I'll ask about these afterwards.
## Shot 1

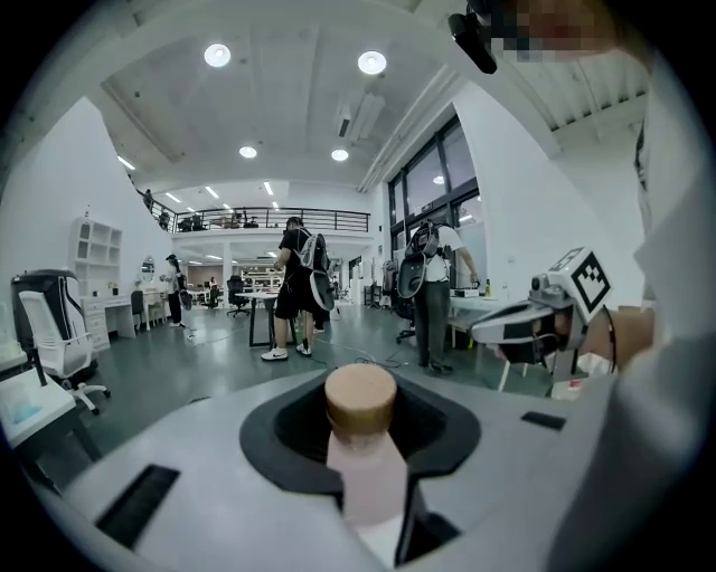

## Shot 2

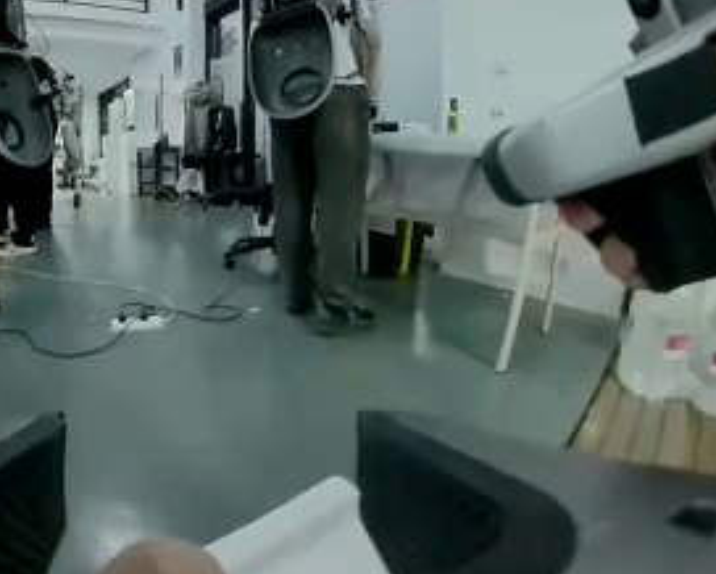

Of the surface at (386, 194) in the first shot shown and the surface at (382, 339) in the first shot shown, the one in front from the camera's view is the surface at (382, 339) in the first shot shown.
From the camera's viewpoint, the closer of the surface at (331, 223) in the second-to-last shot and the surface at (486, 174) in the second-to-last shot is the surface at (486, 174) in the second-to-last shot.
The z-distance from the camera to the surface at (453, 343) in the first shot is 7.4ft.
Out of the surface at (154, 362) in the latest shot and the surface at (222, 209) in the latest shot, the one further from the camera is the surface at (222, 209) in the latest shot.
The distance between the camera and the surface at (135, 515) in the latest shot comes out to 2.2ft.
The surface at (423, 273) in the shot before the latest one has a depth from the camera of 5.0ft.
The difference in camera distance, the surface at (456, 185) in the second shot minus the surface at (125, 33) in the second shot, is -8.9ft.
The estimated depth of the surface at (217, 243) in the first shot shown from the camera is 16.8ft.
